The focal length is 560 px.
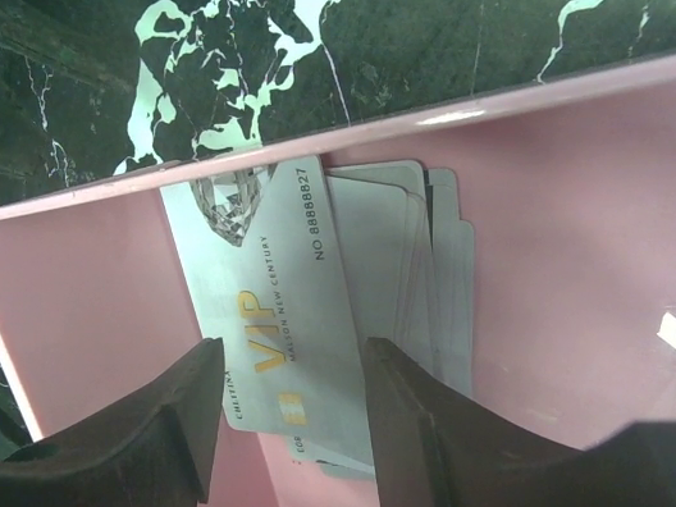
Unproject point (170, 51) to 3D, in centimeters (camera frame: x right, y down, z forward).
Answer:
(-5.0, -6.1, 16.6)

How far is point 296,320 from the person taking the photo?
176 millimetres

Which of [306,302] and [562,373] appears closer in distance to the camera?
[562,373]

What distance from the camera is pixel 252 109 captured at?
16.1cm

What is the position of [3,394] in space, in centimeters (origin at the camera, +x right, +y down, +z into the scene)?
(-17.3, 7.3, 27.1)

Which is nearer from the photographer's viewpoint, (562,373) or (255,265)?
(562,373)

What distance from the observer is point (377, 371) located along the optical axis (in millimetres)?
127

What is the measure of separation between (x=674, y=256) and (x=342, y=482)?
121 mm

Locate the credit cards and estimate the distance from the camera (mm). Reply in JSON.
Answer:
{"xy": [269, 272], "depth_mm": 173}

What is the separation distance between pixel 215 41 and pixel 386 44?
0.05 metres

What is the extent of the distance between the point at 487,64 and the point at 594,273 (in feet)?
0.18

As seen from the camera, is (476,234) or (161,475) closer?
(161,475)

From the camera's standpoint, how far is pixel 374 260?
158 mm

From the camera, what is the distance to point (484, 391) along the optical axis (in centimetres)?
15.8

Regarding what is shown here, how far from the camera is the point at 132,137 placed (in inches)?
7.16

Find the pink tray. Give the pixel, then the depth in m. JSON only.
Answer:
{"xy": [77, 310], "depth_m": 0.155}

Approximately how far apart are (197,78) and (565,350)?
0.420 feet

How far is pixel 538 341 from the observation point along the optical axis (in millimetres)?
148

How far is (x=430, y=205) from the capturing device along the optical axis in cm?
14.7
